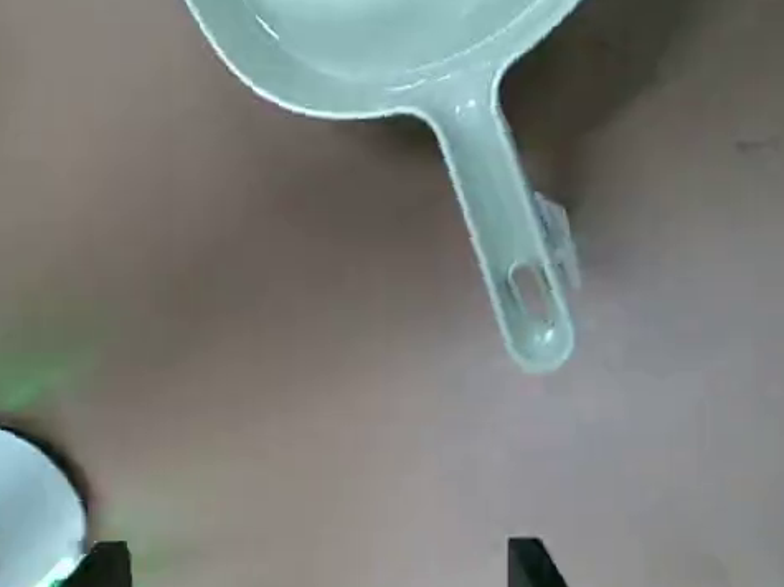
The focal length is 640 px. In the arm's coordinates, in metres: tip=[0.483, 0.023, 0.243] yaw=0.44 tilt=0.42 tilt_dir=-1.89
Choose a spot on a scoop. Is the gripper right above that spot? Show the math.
Scoop: pixel (345, 18)
Where the gripper would land: (469, 250)
Error right in the picture ≈ -0.072 m
Error up in the picture ≈ 0.121 m
Picture right, in the arm's axes = (cos(yaw), sin(yaw)) = (cos(0.44), sin(0.44)) = (0.905, 0.426)
Picture up, in the arm's axes = (-sin(yaw), cos(yaw)) = (-0.426, 0.905)
Move = error right · picture right + error up · picture up = -0.072 · (0.905, 0.426) + 0.121 · (-0.426, 0.905) = (-0.117, 0.079) m
Target = tip + move = (0.483, 0.023) + (-0.117, 0.079) = (0.366, 0.102) m
Distance to move = √((-0.117)² + 0.079²) = 0.141 m
Lined up (within 0.02 m)? 0.141 ≥ 0.02, so no
